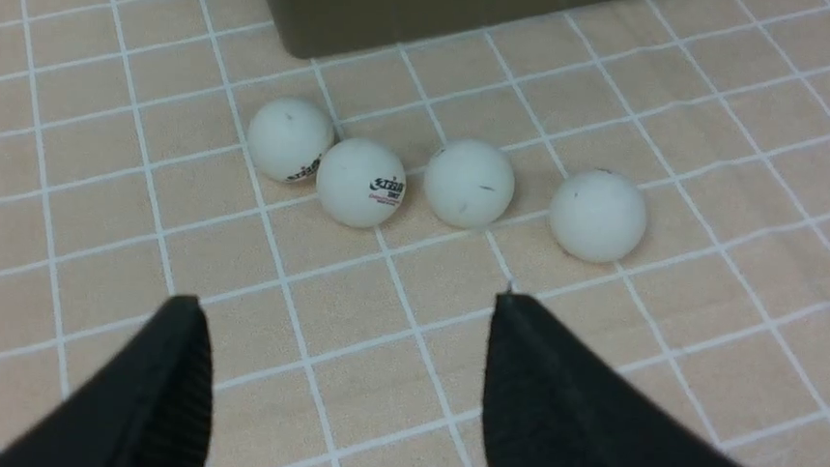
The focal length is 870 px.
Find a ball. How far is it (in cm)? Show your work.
Pixel: (597, 211)
Edge pixels: (554, 198), (642, 233)
Span in the image = √((642 - 554)² + (233 - 198)²) = 95 px
Actual span ≈ 3.8 cm
Depth = focal length × actual span / span in the image = 870 × 3.8 / 95 = 34.8 cm
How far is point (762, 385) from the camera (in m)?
0.353
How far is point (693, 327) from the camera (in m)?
0.368
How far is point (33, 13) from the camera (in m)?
0.484
